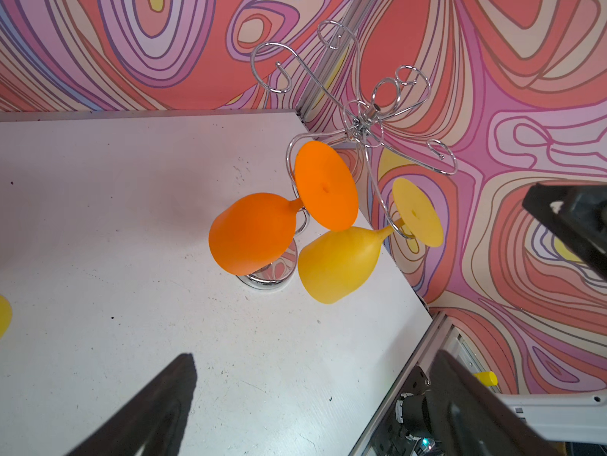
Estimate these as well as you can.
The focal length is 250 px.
**From the camera's point of view, how much farther is point (123, 172) than point (461, 408)? Answer in centimetres. No need to be exact.**
39 cm.

**What is the depth value of point (452, 225)? Answer in centimetres. No need to be exact.**
63 cm.

**How far is point (233, 397) from me, looking through this camera? Answer in centimetres. No need to be exact.**
39 cm.

**depth of point (265, 132)
Answer in centimetres. No need to be exact.**
70 cm.

**Tell me the distance from the viewpoint to point (266, 282). Answer in centimetres. No need to be exact.**
48 cm.

